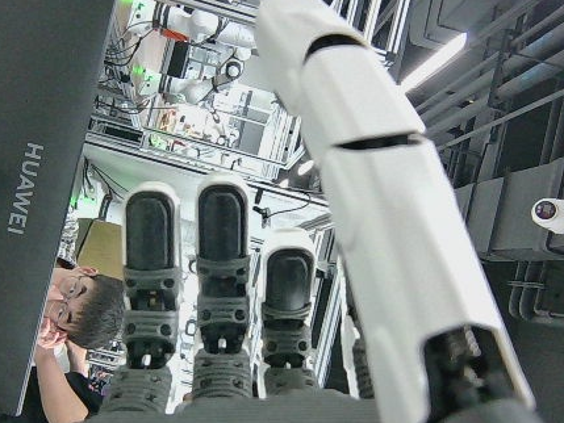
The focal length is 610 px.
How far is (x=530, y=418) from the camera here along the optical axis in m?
0.079

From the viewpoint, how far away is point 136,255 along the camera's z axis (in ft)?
0.628

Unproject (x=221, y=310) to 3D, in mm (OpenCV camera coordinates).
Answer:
(-20, 33, 199)

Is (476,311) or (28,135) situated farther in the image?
(28,135)

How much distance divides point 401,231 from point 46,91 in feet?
2.228

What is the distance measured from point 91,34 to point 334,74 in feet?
2.161

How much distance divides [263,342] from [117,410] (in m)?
0.062

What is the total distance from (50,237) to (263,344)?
53.8cm

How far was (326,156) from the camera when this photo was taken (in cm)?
10.3

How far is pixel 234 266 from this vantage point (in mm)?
200

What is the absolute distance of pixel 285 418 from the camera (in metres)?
0.108

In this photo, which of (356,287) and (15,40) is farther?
(15,40)

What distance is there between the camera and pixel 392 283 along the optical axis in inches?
3.37

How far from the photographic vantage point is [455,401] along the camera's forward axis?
3.16 inches

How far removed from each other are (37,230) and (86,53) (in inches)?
8.29

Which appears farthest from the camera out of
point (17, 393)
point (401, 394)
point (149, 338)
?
point (17, 393)

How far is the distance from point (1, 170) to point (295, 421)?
0.665 m

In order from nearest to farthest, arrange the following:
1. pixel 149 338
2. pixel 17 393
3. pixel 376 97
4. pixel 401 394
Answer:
pixel 401 394, pixel 376 97, pixel 149 338, pixel 17 393

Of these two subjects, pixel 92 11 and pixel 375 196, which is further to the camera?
pixel 92 11

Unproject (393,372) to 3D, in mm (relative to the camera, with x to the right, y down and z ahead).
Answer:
(15, 22, 82)

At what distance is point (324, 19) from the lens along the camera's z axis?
13.7 cm

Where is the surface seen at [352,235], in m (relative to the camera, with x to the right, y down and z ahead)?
(0.011, 0.004, 0.093)

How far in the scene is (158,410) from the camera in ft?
0.540
